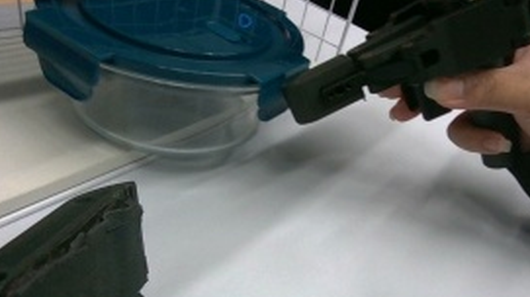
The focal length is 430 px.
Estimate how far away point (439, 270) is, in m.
0.267
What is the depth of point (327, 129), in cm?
36.0
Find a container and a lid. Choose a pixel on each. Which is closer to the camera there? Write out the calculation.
Container: pixel (171, 53), depth ≈ 22.0 cm
Lid: pixel (139, 8), depth ≈ 27.5 cm
Comparison: 22.0 < 27.5
Closer: container
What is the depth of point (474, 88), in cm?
21.9
